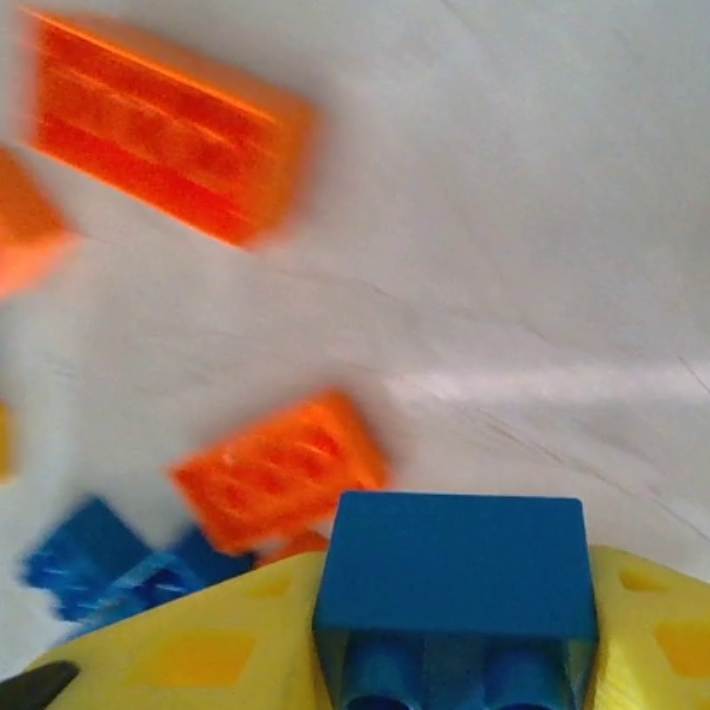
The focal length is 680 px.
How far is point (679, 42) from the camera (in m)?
0.13
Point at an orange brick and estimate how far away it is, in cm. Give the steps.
Position in the image: (202, 140)
Endpoints: (36, 74), (299, 184)
Apparent span = sqrt((299 - 36)^2 + (184 - 74)^2) = 285 px
True span: about 6.4 cm
Distance from the camera = focal length * true span / apparent span = 680 * 6.4 / 285 = 15.3 cm
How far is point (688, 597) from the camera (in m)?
0.07
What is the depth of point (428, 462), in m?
0.18
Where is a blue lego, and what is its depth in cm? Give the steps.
Position in the image: (455, 626)
Endpoints: (314, 616), (595, 616)
Apparent span = 595 - 314 = 281 px
True span: about 3.1 cm
Distance from the camera = focal length * true span / apparent span = 680 * 3.1 / 281 = 7.5 cm
